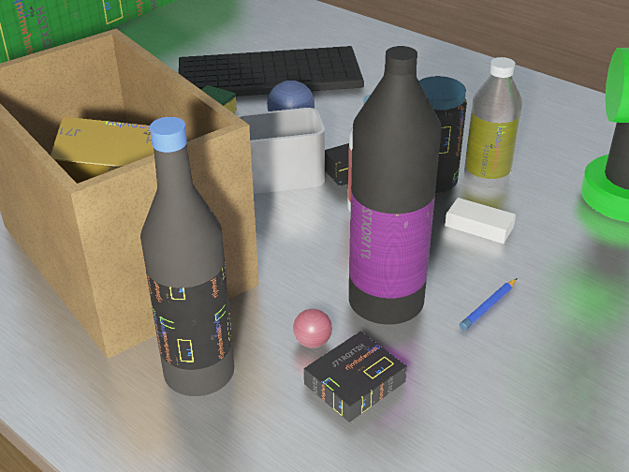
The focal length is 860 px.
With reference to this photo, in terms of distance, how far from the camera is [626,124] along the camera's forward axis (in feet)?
3.496

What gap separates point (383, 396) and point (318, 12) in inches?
37.86

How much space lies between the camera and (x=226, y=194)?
91.2 cm

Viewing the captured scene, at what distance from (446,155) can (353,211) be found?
0.866ft

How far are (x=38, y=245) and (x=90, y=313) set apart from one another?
13.4cm

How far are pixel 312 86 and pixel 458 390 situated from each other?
25.84 inches

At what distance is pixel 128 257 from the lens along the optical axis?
2.856ft

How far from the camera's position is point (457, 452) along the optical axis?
0.826 meters

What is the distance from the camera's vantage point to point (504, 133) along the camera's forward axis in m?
1.120

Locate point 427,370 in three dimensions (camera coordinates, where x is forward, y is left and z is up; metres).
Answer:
(0.910, -0.119, -0.142)

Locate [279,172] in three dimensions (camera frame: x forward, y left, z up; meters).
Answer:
(1.152, 0.047, 0.085)

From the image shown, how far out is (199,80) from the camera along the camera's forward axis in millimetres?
1390

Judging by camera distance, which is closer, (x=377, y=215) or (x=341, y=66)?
(x=377, y=215)

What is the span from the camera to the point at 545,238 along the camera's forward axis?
3.563 feet

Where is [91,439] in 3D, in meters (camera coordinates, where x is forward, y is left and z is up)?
(0.839, 0.221, -0.201)

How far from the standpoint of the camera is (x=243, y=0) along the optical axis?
5.525 feet

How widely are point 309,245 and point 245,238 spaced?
0.133m

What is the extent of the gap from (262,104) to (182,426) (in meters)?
0.648

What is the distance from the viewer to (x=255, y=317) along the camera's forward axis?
97.4 centimetres

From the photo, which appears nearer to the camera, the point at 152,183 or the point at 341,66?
the point at 152,183
